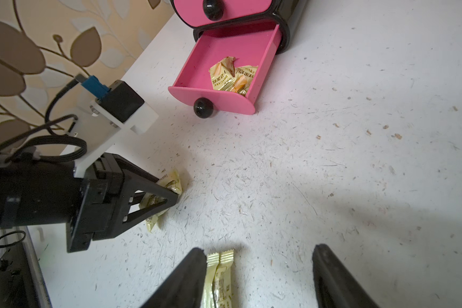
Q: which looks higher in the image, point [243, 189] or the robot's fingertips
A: Point [243, 189]
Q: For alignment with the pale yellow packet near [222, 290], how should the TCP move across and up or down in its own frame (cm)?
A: Left 3 centimeters / down 9 centimeters
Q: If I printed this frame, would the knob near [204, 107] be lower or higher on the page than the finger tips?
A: Higher
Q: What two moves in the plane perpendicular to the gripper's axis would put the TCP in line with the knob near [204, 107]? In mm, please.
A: Left 81 millimeters / up 28 millimeters
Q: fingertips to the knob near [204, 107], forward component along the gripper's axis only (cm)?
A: Approx. 22 centimeters
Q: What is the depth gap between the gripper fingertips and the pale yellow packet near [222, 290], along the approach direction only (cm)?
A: Approx. 3 centimeters
